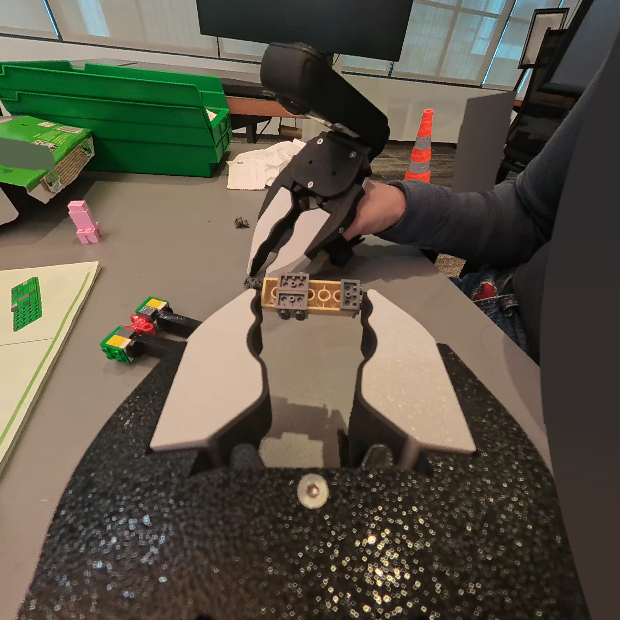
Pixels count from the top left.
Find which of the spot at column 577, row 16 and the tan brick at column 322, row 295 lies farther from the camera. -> spot at column 577, row 16
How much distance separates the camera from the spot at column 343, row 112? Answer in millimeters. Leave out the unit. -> 186
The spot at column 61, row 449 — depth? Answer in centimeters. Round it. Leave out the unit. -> 14
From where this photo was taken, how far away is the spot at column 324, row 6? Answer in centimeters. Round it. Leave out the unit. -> 193
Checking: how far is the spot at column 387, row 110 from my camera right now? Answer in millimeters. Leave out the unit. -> 3480
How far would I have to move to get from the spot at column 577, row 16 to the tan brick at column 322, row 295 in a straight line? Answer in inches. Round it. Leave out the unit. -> 39
